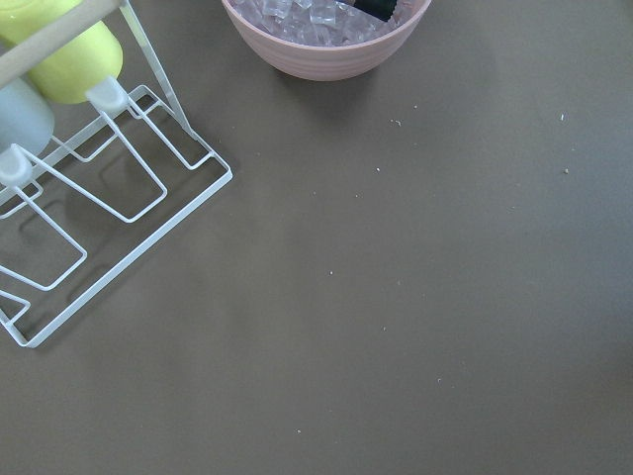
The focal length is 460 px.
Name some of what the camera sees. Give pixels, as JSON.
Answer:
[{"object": "wire rack", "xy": [98, 198]}]

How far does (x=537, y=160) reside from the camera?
0.444m

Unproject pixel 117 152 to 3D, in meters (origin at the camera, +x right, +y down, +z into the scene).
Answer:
(-0.190, -0.083, 0.437)

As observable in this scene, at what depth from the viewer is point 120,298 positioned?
1.301ft

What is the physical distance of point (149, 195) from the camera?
0.425 metres

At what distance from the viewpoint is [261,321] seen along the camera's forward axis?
1.289 feet

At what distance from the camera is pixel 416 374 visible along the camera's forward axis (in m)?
0.382

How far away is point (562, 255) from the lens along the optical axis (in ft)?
1.363

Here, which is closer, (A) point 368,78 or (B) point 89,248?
(B) point 89,248

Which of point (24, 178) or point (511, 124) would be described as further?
point (511, 124)

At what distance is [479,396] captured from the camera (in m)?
0.378

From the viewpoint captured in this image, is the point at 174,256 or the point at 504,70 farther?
the point at 504,70

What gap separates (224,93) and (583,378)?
417 mm

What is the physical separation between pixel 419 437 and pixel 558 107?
1.136ft

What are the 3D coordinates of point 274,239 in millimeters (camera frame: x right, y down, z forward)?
(-38, 0, 415)

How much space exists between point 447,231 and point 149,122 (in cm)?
26.8

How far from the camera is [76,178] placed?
42.9cm

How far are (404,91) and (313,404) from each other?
0.311m
